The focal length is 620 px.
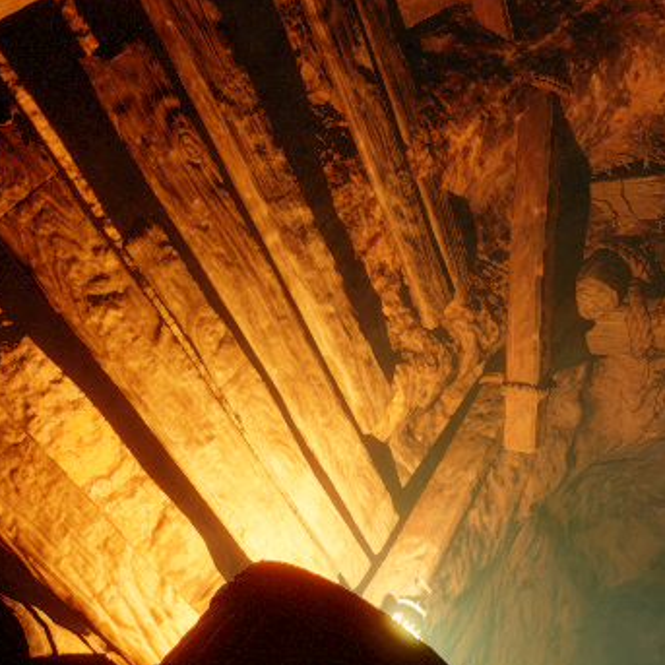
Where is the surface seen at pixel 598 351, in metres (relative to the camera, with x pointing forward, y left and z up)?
(3.88, -1.61, -0.13)

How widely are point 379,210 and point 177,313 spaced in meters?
1.31

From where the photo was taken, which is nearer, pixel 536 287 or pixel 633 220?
pixel 536 287

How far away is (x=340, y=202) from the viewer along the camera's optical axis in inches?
109

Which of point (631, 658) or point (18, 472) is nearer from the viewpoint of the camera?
point (18, 472)

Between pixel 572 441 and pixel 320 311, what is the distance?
2.73 meters

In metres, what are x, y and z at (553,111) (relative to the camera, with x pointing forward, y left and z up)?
(3.18, -1.07, 1.07)

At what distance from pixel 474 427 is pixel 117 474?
71.6 inches

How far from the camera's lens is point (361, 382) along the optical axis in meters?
2.72

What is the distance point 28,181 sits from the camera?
159cm

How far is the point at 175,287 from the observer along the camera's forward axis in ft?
6.46

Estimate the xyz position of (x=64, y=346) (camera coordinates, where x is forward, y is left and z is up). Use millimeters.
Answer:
(2111, 935, -52)

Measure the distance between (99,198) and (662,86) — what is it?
278 centimetres

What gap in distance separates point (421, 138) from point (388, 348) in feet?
3.28

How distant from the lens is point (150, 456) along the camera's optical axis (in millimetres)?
2354

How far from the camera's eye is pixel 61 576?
5.42 ft

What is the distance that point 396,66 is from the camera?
9.37 ft

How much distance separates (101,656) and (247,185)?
155cm

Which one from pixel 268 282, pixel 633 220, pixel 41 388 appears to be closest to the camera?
pixel 41 388

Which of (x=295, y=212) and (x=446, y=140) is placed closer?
(x=295, y=212)

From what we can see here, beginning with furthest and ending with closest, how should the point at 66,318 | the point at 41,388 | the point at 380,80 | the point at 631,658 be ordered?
the point at 631,658 → the point at 380,80 → the point at 41,388 → the point at 66,318

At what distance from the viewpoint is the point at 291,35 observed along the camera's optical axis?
273 centimetres

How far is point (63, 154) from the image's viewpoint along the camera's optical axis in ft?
6.87
